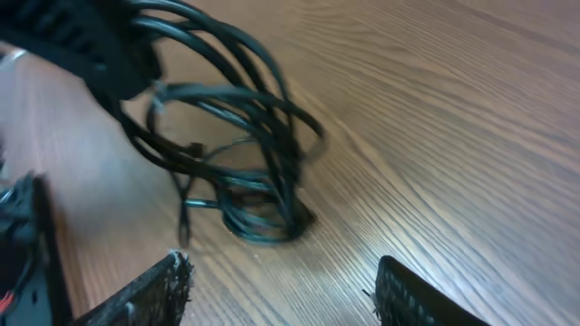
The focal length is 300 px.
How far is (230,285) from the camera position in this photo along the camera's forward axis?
28.6 centimetres

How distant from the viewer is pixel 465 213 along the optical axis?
251 millimetres

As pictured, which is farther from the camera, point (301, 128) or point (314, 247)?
point (301, 128)

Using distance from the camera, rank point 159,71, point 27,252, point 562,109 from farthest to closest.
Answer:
point 27,252
point 562,109
point 159,71

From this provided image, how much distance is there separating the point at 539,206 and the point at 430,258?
97 millimetres

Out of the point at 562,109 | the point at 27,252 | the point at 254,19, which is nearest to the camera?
the point at 562,109

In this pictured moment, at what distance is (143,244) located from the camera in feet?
1.110

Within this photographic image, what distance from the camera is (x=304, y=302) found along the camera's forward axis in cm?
25.9

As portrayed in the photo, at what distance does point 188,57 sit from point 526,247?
1.589 feet

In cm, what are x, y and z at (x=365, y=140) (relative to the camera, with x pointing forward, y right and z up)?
(31.0, 8.2, 2.2)

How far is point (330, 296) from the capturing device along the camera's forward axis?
0.837 feet

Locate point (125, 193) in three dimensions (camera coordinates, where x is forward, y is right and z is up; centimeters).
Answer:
(38.3, -21.2, -4.2)

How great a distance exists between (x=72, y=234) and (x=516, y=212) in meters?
0.491

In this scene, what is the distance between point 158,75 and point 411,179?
0.790 ft

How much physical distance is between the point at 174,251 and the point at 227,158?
0.119m

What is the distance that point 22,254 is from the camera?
1.103 ft

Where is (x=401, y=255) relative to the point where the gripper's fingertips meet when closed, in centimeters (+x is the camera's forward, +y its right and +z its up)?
(15.7, 9.8, -4.6)

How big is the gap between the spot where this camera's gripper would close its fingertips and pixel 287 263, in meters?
0.195

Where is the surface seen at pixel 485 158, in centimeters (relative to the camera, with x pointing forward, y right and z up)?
(26.6, 18.0, 0.3)

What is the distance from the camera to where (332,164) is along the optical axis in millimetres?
310

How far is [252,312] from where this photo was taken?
26.9 centimetres

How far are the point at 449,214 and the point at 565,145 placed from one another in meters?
0.114

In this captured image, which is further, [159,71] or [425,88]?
[425,88]

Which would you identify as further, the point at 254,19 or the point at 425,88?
the point at 254,19

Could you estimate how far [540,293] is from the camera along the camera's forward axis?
21.3cm

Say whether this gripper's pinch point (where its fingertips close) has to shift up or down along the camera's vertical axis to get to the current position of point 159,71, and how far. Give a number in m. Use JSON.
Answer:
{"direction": "up", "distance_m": 0.069}

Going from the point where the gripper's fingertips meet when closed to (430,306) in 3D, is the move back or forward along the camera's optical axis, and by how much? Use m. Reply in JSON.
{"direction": "back", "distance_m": 0.032}
